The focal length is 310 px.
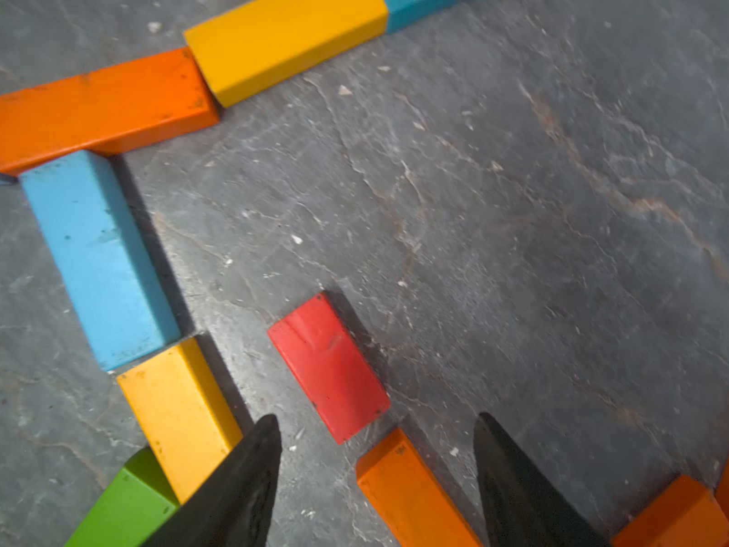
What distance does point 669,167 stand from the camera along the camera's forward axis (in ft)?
0.57

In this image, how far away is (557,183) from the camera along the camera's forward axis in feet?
0.55

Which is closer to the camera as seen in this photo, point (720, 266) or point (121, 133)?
point (121, 133)

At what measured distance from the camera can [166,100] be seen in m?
0.14

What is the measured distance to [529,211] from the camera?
0.17m

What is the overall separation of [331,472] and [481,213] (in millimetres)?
150

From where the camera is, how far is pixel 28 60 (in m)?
0.15

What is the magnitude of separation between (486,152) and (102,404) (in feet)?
0.74

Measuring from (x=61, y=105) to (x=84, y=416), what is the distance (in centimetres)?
13.3

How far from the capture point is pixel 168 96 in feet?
0.46

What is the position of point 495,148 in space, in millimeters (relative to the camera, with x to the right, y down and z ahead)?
(72, -65, 165)

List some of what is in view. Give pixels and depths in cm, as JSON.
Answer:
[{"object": "red block", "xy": [328, 366], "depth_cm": 14.5}]

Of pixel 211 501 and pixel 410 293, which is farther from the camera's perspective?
pixel 410 293

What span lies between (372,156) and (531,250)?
10.1 centimetres

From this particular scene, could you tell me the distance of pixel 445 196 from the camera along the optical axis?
0.16m

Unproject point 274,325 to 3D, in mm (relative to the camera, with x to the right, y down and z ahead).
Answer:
(-41, 22, 143)

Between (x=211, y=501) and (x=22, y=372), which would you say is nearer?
(x=211, y=501)

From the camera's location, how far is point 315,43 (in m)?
0.14
